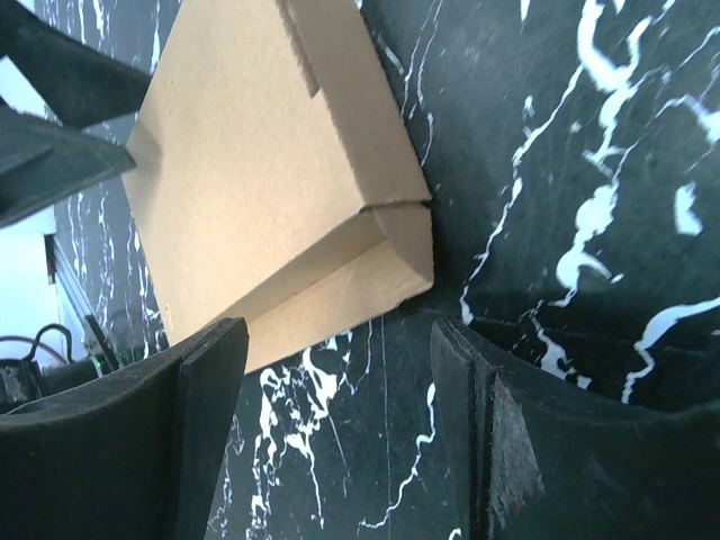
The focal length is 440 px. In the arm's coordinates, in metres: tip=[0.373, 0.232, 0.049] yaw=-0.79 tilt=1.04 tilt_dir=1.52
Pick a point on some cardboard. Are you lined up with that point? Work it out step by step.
Cardboard: at (276, 188)
Spot straight below the gripper: (382, 312)
Offset right in the image ≈ -0.031 m
Offset up in the image ≈ 0.044 m
Image right, in the arm's axes = (cos(yaw), sin(yaw)) = (cos(-0.79), sin(-0.79)) = (0.704, -0.710)
Image up, in the arm's axes = (-sin(yaw), cos(yaw)) = (0.710, 0.704)
Move = offset right × image right + offset up × image up = -0.031 × (0.704, -0.710) + 0.044 × (0.710, 0.704) = (0.009, 0.053) m
New position = tip + move = (0.373, 0.232) + (0.009, 0.053) = (0.382, 0.285) m
Distance to move = √(0.009² + 0.053²) = 0.054 m
Lined up (within 0.02 m)? 0.054 ≥ 0.02, so no
